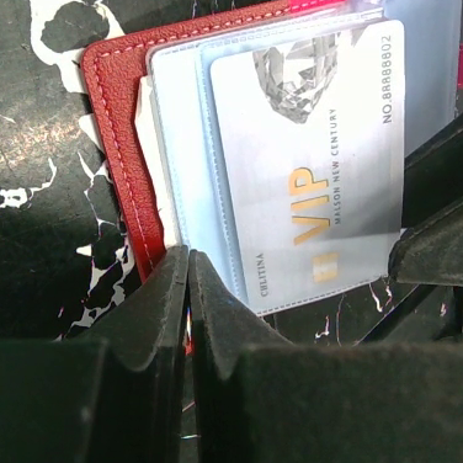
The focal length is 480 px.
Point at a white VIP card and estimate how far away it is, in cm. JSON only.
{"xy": [309, 111], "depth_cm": 13.2}
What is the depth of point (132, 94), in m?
0.124
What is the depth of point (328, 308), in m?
0.221
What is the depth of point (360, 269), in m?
0.161
